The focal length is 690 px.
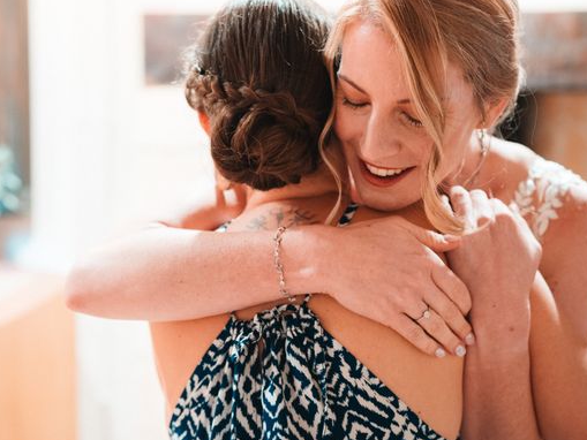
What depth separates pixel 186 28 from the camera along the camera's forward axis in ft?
8.45

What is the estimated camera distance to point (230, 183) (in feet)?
3.96

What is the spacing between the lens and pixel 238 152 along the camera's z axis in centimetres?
98

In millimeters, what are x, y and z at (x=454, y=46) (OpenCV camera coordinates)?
(221, -238, 960)

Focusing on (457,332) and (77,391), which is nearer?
(457,332)

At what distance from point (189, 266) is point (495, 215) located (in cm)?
47

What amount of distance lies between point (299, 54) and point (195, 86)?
0.17 m

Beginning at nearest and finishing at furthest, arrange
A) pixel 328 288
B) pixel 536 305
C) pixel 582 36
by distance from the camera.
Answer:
pixel 328 288, pixel 536 305, pixel 582 36

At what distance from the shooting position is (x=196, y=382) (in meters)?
0.95

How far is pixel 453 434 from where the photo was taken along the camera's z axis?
3.17 ft

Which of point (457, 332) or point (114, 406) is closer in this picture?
point (457, 332)

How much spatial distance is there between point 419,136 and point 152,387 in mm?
2034

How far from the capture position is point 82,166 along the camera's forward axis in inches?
110

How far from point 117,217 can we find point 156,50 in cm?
71

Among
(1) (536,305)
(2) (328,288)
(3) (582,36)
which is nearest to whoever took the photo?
(2) (328,288)

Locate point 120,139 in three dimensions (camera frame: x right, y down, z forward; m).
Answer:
(-0.70, -0.33, 2.80)

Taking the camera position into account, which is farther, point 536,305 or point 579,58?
point 579,58

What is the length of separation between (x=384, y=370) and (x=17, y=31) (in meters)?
2.62

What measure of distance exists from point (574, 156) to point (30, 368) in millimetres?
2318

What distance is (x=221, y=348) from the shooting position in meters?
0.94

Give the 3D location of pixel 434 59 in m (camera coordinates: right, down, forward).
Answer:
(0.19, -0.22, 0.94)

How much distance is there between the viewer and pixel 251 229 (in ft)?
3.48

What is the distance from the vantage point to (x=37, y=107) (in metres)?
2.92
